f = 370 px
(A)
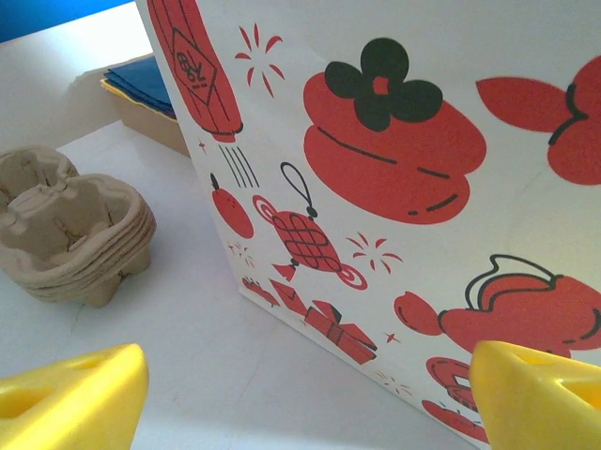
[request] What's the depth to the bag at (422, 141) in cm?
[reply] Approx. 10.8 centimeters.
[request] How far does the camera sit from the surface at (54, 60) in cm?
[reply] Approx. 48.3 centimeters.
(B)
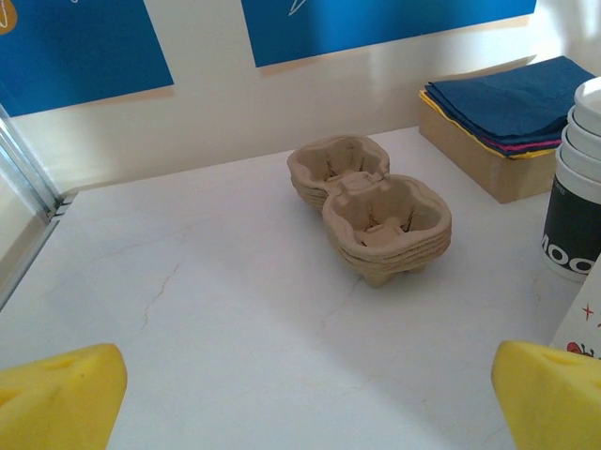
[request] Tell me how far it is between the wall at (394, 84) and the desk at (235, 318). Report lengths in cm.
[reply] Approx. 43.9 centimeters.
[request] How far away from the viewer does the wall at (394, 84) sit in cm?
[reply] Approx. 58.1 centimeters.
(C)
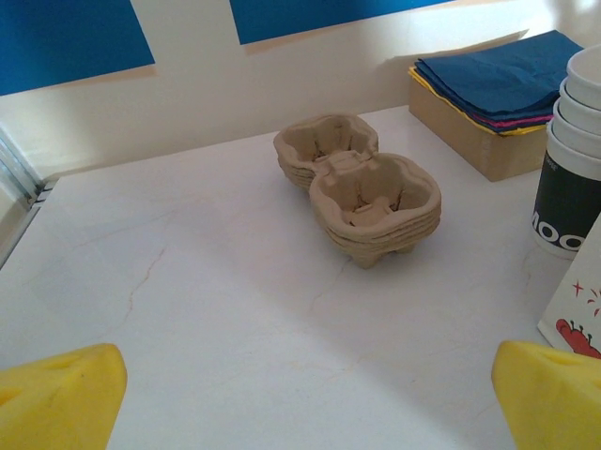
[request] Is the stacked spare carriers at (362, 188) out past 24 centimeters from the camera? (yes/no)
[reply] Yes.
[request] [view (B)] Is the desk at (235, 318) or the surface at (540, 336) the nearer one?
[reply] The surface at (540, 336).
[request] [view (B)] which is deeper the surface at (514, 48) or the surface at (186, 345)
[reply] The surface at (514, 48).
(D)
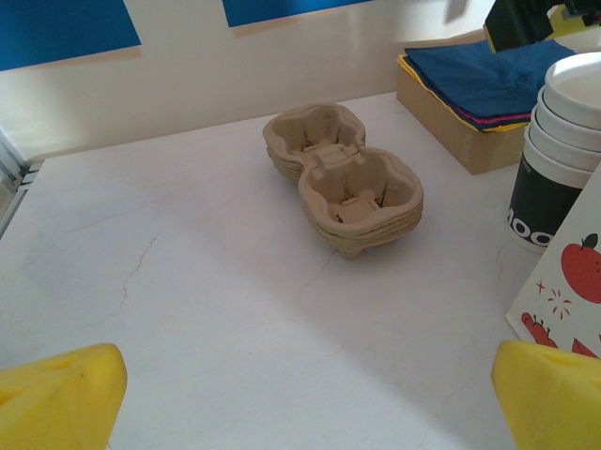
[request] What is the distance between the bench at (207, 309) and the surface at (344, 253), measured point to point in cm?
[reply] Approx. 14.4 centimeters.
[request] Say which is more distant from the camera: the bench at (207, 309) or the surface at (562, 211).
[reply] The bench at (207, 309).
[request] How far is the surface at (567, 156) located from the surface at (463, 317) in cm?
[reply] Approx. 15.0 centimeters.
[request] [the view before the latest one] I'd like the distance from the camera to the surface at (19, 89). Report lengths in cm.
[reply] Approx. 51.8 centimeters.
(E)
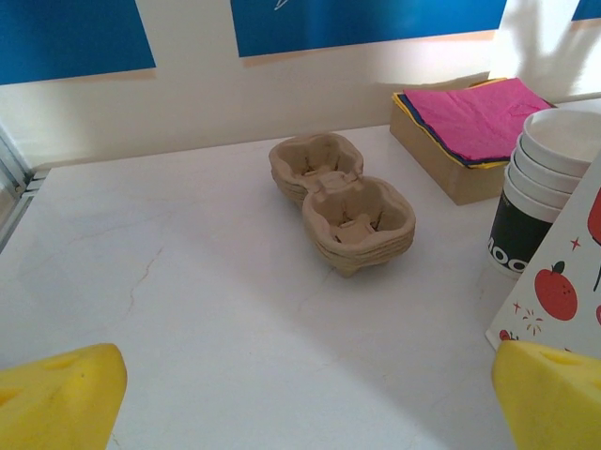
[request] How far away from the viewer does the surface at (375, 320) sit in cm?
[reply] Approx. 36.4 centimeters.
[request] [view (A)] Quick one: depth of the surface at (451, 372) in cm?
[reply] Approx. 17.6 centimeters.
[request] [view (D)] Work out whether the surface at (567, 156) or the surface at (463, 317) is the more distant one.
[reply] The surface at (463, 317).
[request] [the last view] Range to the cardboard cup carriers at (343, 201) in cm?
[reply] Approx. 41.3 centimeters.
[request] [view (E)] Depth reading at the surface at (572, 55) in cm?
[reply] Approx. 63.7 centimeters.
